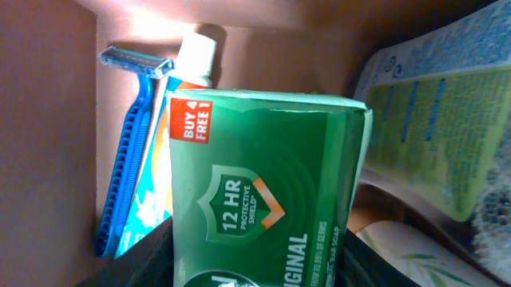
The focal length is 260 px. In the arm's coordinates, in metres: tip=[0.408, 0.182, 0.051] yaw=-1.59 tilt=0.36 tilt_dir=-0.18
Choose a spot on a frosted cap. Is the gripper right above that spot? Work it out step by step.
Frosted cap: pixel (194, 60)
Where the gripper would land: (252, 237)
Error right in the picture ≈ -0.027 m
Error up in the picture ≈ 0.072 m
Picture right, in the arm's axes = (cos(yaw), sin(yaw)) = (cos(-1.59), sin(-1.59)) = (-0.019, -1.000)
Picture up, in the arm's axes = (-sin(yaw), cos(yaw)) = (1.000, -0.019)
Move = error right × picture right + error up × picture up = -0.027 × (-0.019, -1.000) + 0.072 × (1.000, -0.019) = (0.073, 0.026) m
Goal = tip + move = (0.408, 0.182) + (0.073, 0.026) = (0.481, 0.208) m
Length of the move = √(0.073² + 0.026²) = 0.077 m
Lined up (within 0.02 m)? 0.077 ≥ 0.02, so no
